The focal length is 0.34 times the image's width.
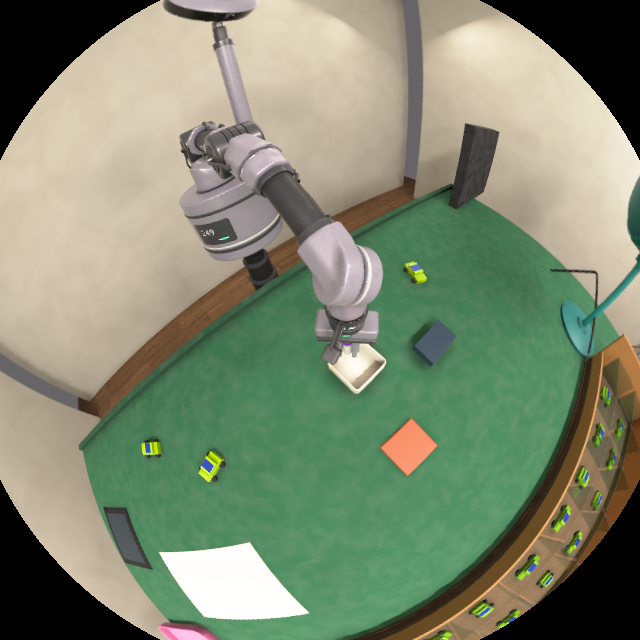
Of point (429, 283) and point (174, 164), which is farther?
point (174, 164)

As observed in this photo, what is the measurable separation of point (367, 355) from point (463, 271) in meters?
0.57

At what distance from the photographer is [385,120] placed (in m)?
1.62

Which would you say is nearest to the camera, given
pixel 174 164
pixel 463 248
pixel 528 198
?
pixel 463 248

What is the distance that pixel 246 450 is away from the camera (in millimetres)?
520

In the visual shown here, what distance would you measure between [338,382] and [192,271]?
1.71 metres

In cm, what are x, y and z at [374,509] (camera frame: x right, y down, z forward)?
(14.3, 49.7, 39.8)

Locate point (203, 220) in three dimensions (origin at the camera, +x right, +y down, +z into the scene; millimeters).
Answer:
(-365, -312, 557)

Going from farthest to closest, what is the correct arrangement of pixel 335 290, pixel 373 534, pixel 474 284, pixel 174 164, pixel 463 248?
pixel 174 164, pixel 463 248, pixel 474 284, pixel 373 534, pixel 335 290

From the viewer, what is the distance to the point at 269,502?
43.4 cm

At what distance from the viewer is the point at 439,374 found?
22.33 inches

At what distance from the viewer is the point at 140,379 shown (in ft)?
4.91

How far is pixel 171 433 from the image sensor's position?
0.55 metres

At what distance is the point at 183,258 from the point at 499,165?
3074 millimetres

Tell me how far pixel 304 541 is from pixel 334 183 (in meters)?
2.61

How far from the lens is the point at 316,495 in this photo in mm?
439

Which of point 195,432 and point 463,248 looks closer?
point 195,432

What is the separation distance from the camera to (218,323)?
0.73m

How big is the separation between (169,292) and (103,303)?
25.92 inches

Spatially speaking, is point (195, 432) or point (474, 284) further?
point (474, 284)

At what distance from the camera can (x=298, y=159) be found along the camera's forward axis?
1.54m

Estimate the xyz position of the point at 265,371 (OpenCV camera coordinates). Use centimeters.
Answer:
(-17.0, 16.0, 64.4)

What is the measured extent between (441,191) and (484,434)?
1.39 meters
